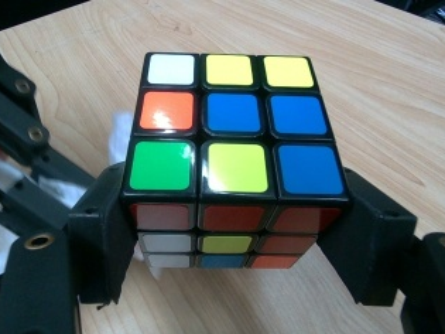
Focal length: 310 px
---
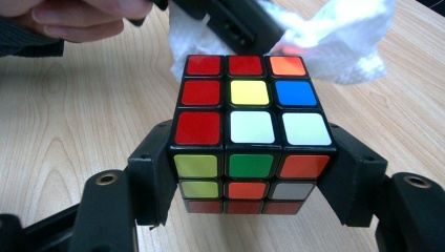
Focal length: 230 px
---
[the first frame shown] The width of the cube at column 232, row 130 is 0.049 m.
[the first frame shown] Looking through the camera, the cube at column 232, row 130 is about 0.074 m away.
